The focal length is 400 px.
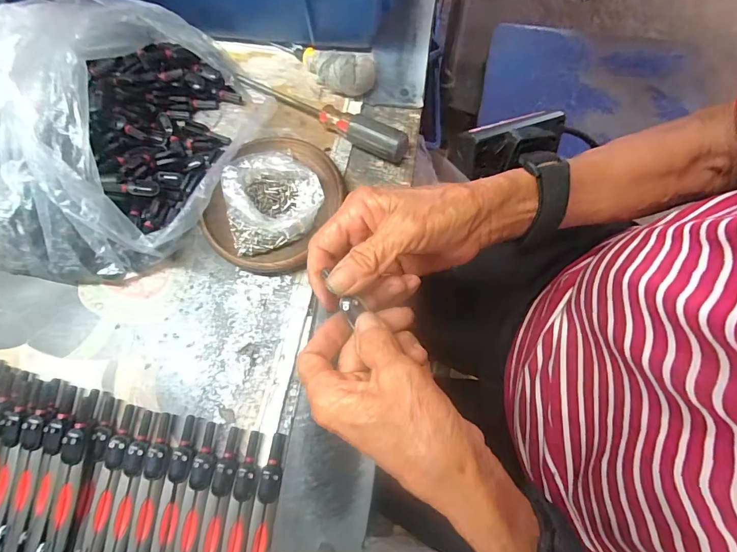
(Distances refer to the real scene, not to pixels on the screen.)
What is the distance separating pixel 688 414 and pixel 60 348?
41.6 cm

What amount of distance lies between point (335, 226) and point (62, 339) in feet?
0.795

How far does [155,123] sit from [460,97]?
84.5 cm

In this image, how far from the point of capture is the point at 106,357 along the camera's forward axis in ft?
0.997

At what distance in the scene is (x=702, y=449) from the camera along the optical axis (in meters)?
0.197

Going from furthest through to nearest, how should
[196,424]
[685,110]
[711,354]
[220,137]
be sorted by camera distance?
[685,110] > [220,137] > [196,424] > [711,354]

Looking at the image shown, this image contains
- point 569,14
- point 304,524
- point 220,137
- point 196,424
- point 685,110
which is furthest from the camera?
point 569,14

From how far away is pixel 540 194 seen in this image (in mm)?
270

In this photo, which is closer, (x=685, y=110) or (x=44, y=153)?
(x=44, y=153)

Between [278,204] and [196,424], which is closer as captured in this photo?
[196,424]

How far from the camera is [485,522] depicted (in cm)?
16.3

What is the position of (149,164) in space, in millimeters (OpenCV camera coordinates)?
(-180, -91, 333)

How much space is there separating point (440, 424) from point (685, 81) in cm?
112.8

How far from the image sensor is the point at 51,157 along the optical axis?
0.258m

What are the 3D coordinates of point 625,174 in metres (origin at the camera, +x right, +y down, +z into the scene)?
(0.175, -0.068, 0.285)

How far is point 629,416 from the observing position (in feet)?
0.801

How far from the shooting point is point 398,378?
0.181 metres

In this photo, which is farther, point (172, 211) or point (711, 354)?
point (172, 211)

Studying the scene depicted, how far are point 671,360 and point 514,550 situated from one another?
135mm

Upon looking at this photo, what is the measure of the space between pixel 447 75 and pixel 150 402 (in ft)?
3.239

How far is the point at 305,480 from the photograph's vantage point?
25.7 centimetres

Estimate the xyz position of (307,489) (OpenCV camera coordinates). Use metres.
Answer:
(-0.040, 0.140, 0.256)

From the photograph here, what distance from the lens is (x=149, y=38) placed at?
0.355 m
